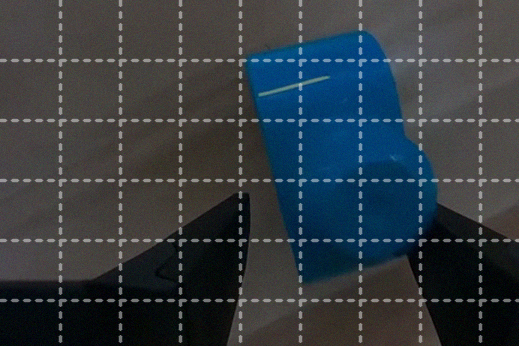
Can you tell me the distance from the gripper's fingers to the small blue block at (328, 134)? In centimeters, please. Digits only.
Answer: 4
